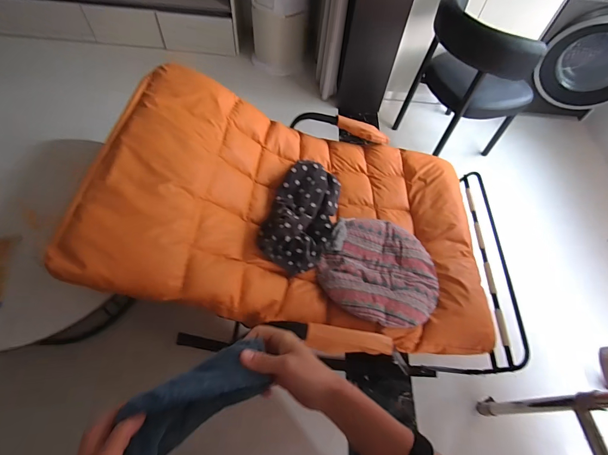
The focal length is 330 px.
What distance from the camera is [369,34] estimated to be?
5.819ft

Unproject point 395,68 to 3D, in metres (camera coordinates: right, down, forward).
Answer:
(0.524, -0.912, 1.862)

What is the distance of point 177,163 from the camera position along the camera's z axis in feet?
3.277

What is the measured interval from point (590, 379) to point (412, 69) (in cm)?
163.9

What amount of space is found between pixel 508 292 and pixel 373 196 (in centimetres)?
61.1

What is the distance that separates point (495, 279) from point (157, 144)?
4.297ft

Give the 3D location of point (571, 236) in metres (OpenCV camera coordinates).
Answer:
(1.248, 0.041, 1.548)

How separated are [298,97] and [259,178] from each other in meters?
1.321

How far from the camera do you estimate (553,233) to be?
162.7cm

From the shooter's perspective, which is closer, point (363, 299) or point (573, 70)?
point (363, 299)

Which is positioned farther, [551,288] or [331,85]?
[331,85]

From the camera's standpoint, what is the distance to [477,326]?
1083mm

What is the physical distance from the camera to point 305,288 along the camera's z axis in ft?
3.570

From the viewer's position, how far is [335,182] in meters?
1.256

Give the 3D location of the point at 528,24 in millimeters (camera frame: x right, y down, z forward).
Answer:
(1183, -1073, 1715)

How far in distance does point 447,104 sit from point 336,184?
92.6 cm

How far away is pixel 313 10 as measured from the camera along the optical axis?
2.001 meters

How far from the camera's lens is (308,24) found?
2.062 meters

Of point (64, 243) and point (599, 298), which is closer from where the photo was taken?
point (64, 243)

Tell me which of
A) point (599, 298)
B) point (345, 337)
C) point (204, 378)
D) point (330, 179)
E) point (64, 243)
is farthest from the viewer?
point (599, 298)

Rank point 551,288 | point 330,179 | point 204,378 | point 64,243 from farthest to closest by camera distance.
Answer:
point 551,288
point 330,179
point 64,243
point 204,378

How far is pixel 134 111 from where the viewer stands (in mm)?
1063

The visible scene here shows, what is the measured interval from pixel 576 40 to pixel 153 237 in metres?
2.395
